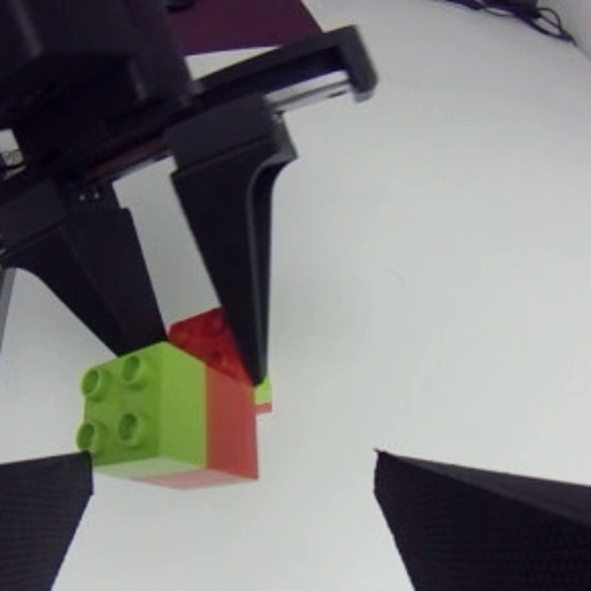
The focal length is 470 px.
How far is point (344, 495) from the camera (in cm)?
27.2
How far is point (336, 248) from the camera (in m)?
0.358
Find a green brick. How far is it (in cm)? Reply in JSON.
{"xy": [142, 436], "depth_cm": 11.0}
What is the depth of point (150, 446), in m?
0.109
